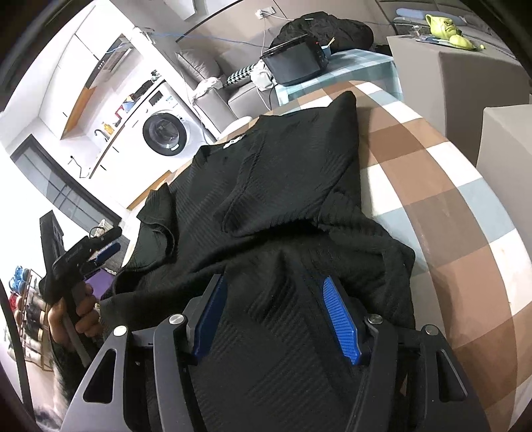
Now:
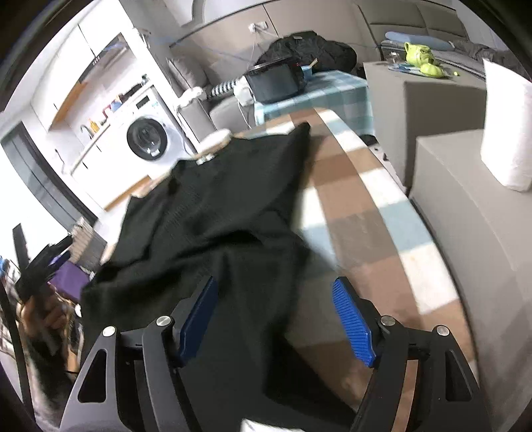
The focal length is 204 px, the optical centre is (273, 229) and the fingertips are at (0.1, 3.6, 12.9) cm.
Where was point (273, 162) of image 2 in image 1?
[319, 136]
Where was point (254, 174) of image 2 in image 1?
[298, 151]
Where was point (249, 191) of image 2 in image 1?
[297, 171]
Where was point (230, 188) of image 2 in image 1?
[269, 170]
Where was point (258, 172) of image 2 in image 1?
[302, 149]
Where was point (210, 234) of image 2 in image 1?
[252, 227]
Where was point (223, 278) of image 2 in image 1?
[280, 285]
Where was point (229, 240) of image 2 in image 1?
[282, 235]
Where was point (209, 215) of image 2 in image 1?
[248, 204]
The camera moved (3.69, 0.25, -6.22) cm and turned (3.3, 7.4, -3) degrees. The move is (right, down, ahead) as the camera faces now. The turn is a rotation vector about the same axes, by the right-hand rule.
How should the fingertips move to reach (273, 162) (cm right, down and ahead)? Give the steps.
Same point in image 1: (319, 136)
Lens distortion: too large to triangulate
Estimated depth ≈ 32.0 cm
Right of the camera ≈ 0.0 cm
Down from the camera ≈ -10.9 cm
From the fingertips = (right, down, depth) - fingertips = (0.0, -10.9, 32.0) - (0.1, 3.6, 12.9) = (-0.1, -14.5, 19.1) cm
Between the fingers? no
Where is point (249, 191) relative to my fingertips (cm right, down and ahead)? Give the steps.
Same point in image 1: (297, 171)
Lens distortion: small
With the camera's turn undone = (297, 171) rotated by (-3.3, -7.4, 3) degrees = (273, 185)
Shift in x = 273 - 249 = 24 px
Pixels from centre = 273 - 273 = 0 px
Depth = (focal length · move right - pixels from centre · move ahead) / shift = (204 · 3.69 - 0 · (-6.22)) / 24 = (752.76 - 0) / 24 = 752.76 / 24 = 31.4 cm
Right of the camera = (x - centre x) · depth / focal length = (249 - 273) · 31.4 / 204 = -3.7 cm
Down from the camera = (y - centre y) · depth / focal length = (191 - 229) · 31.4 / 204 = -5.8 cm
From the fingertips = (right, down, depth) - fingertips = (-3.7, -5.8, 31.4) - (0.1, 3.6, 12.9) = (-3.8, -9.4, 18.5) cm
Between the fingers? no
